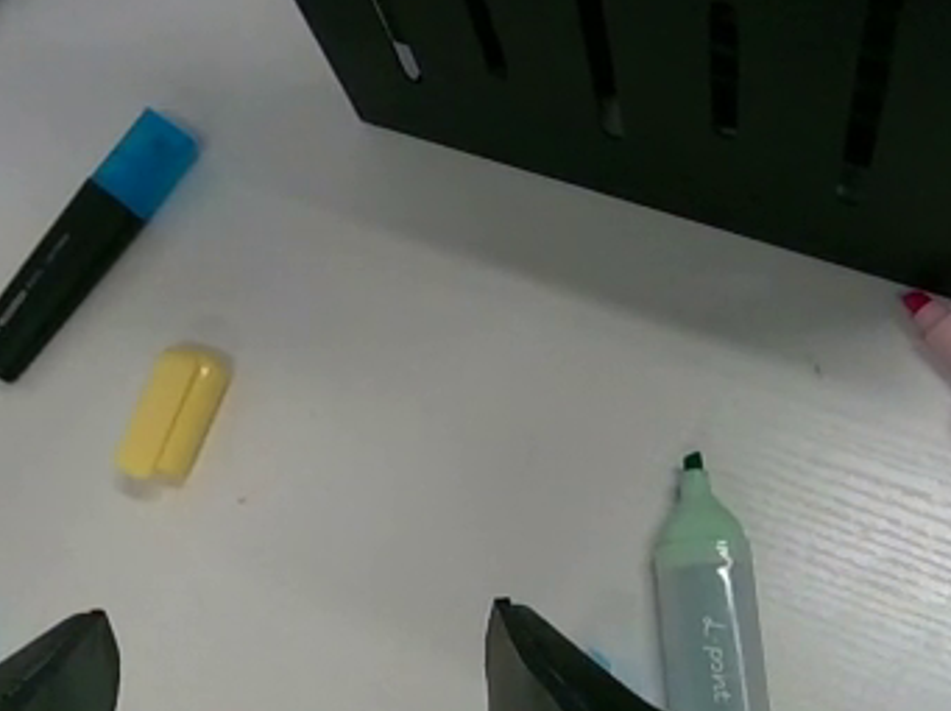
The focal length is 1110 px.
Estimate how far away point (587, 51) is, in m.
0.264
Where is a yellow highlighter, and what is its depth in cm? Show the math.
Location: (160, 444)
Opposite edges: (145, 481), (203, 348)
Size in pixels = √((203 − 145)² + (481 − 348)²) = 145 px
Actual size ≈ 4.5 cm
Distance from the camera = focal length × actual size / size in pixels = 1110 × 4.5 / 145 = 34.4 cm
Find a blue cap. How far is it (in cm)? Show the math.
Location: (154, 151)
Opposite edges: (119, 200), (177, 124)
Size in pixels = √((177 − 119)² + (200 − 124)²) = 96 px
Actual size ≈ 3.2 cm
Distance from the camera = focal length × actual size / size in pixels = 1110 × 3.2 / 96 = 37.0 cm
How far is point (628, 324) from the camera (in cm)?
31.5
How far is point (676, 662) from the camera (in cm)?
28.0
